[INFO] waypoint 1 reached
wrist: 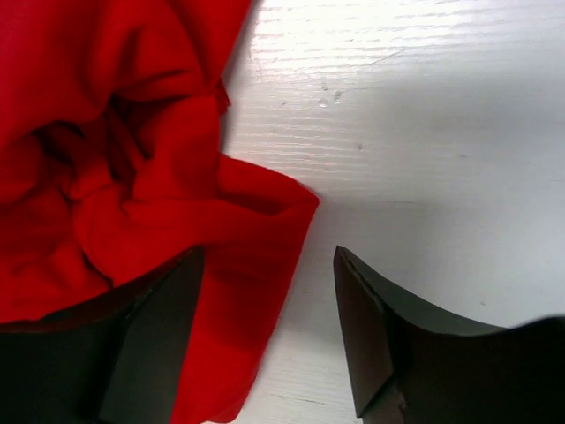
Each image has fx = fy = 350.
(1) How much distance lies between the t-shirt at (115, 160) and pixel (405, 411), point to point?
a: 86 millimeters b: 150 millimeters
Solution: b
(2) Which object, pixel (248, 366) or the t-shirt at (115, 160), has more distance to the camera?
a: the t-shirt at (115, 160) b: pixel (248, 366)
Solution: b
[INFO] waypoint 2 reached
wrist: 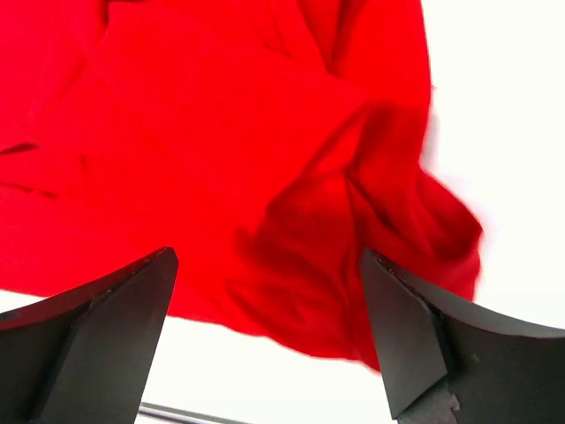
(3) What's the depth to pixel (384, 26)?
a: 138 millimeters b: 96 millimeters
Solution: a
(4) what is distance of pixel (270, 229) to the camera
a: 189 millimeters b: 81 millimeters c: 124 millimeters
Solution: a
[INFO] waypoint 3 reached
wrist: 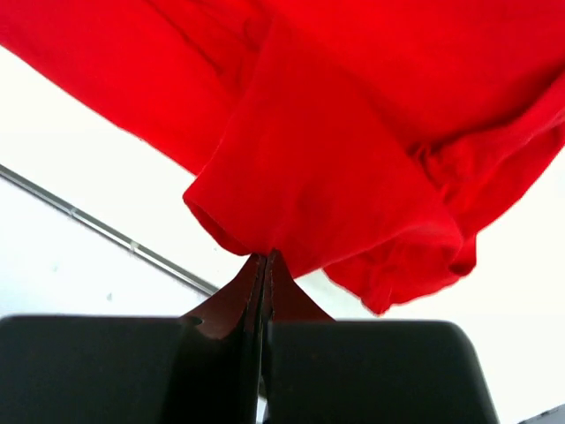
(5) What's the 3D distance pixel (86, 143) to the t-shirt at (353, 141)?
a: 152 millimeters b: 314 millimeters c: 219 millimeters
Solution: c
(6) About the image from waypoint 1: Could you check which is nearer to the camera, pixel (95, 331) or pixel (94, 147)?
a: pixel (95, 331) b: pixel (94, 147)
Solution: a
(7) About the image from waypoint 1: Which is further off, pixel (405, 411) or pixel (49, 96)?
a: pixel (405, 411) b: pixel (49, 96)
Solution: b
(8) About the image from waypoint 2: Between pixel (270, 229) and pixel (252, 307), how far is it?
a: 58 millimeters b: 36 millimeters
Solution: a
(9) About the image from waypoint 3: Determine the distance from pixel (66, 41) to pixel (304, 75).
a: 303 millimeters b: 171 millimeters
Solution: b
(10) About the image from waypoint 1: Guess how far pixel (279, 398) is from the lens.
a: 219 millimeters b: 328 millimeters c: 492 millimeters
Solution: a
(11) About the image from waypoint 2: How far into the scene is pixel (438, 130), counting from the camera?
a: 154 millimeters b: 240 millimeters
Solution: a
